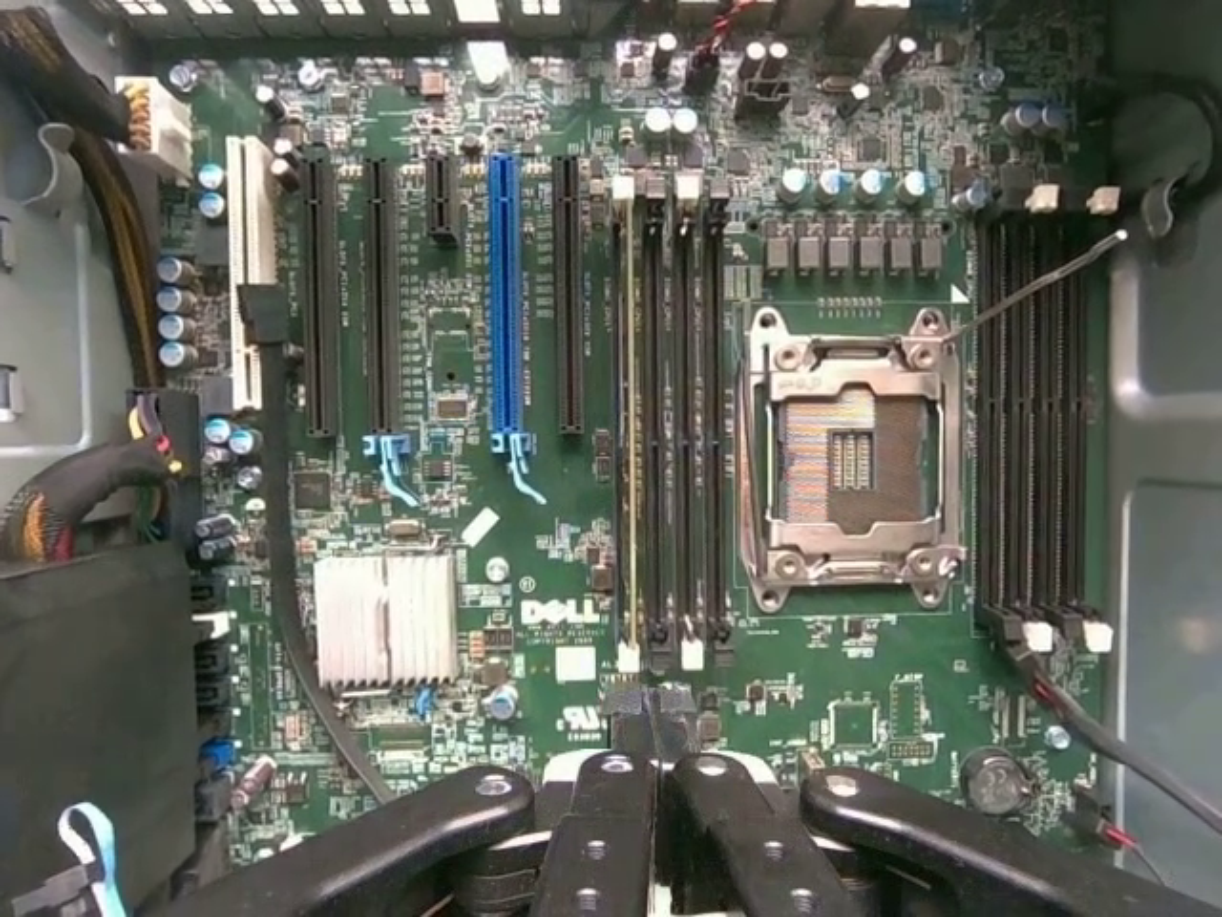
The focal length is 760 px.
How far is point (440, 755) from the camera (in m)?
0.258
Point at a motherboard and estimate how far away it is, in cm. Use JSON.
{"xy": [642, 421], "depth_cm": 25.4}
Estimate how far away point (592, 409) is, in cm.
25.6
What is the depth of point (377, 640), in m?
0.247
